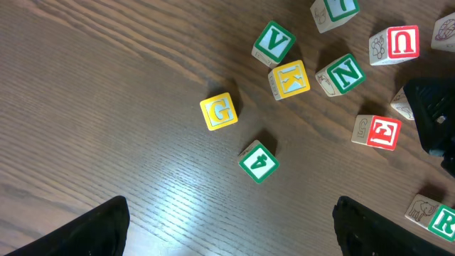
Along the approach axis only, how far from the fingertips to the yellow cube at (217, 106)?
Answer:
0.138 m
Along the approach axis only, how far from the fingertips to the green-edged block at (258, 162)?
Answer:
0.117 m
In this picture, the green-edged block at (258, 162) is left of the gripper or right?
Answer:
right
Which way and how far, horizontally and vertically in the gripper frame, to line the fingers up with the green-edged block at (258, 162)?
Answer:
right: 0.029 m, then down: 0.057 m
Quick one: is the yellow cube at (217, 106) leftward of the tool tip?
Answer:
yes
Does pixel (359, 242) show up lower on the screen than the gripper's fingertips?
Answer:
yes
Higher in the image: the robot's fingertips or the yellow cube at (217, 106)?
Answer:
the yellow cube at (217, 106)
